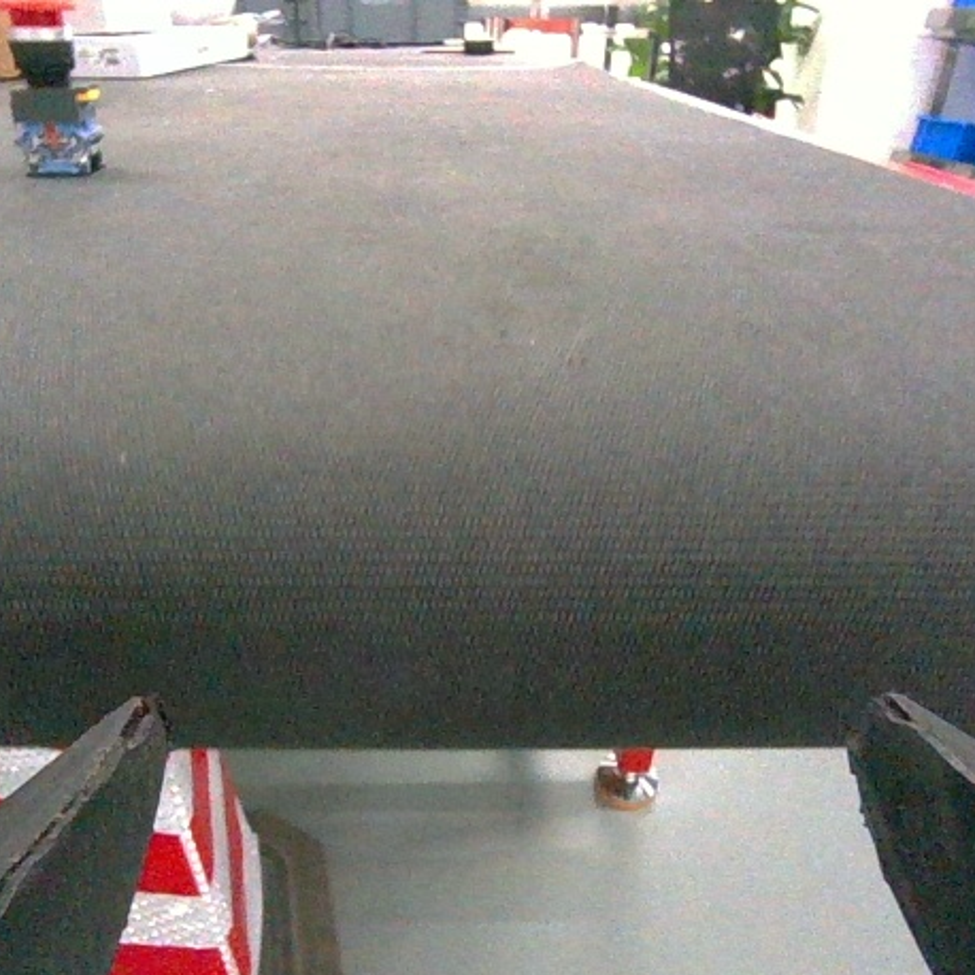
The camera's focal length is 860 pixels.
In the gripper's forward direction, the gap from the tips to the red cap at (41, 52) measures 35 cm.
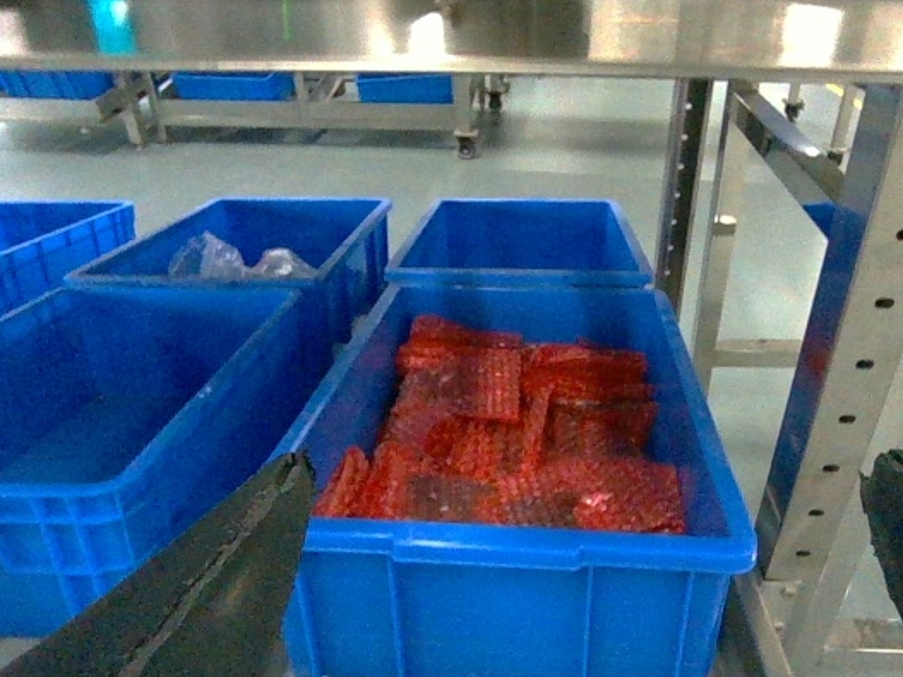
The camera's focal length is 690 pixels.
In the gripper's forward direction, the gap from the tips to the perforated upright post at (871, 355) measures 33 cm.
